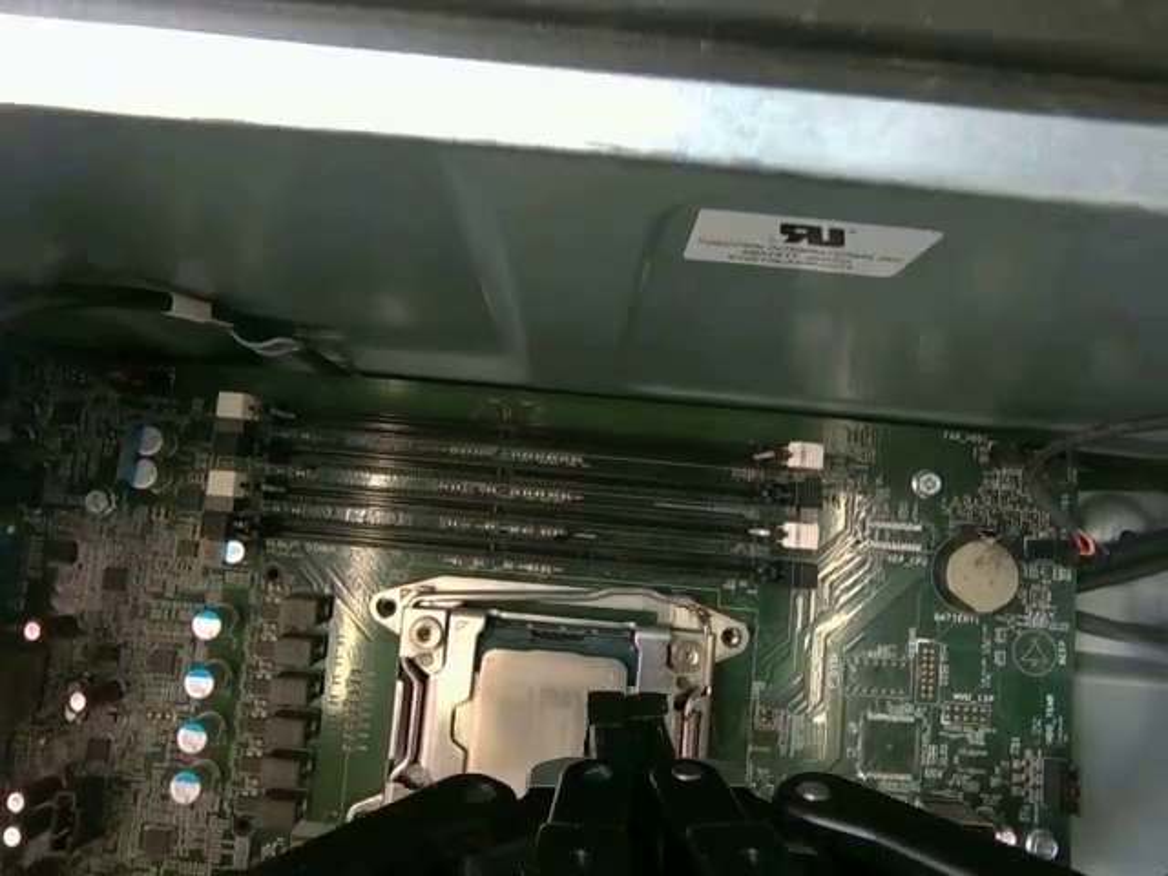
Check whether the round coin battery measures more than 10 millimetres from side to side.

Yes

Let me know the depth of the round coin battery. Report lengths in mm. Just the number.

194

